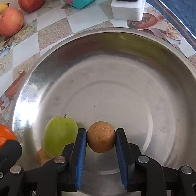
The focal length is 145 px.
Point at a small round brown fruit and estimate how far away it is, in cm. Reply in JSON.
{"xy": [101, 140], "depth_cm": 11.3}
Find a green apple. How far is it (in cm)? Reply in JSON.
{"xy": [60, 136], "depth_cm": 13.7}
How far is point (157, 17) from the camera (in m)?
0.202
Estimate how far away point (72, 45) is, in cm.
18.3
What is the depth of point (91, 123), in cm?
17.1
